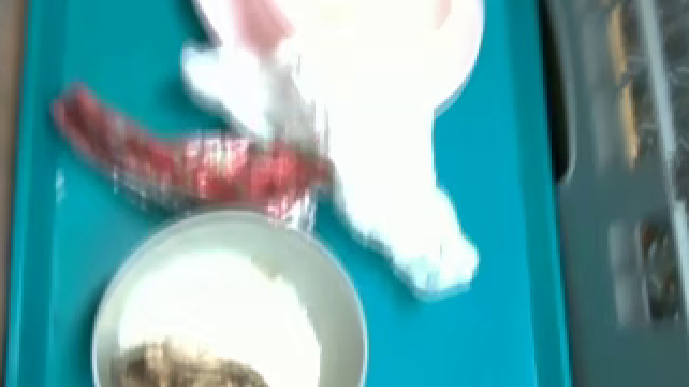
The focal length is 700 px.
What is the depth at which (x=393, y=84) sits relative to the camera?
358mm

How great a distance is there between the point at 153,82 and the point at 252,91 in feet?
0.173

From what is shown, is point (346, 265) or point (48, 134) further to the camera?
point (346, 265)

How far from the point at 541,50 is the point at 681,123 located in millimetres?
117

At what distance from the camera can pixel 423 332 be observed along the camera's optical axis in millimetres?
394

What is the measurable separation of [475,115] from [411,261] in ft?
0.402

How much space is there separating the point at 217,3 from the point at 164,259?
0.436ft

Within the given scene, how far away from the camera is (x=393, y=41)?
361 mm

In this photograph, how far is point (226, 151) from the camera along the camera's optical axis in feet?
1.139

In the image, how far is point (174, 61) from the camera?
0.372 meters

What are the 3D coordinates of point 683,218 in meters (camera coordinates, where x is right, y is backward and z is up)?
(0.184, -0.359, -0.013)

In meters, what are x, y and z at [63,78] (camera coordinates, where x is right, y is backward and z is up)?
(-0.131, -0.348, 0.053)

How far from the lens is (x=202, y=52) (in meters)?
0.344

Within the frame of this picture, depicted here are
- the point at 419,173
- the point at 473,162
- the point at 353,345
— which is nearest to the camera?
the point at 353,345

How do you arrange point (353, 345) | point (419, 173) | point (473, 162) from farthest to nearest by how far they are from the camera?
point (473, 162) > point (419, 173) > point (353, 345)

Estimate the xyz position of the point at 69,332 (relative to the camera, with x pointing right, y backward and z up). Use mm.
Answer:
(-121, -324, -62)

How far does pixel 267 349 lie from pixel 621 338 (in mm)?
202

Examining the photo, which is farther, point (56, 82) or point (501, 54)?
point (501, 54)

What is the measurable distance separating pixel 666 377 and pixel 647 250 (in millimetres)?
72

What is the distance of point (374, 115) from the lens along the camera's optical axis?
35.2cm

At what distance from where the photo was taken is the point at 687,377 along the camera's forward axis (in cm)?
34.5

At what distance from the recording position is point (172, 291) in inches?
13.27
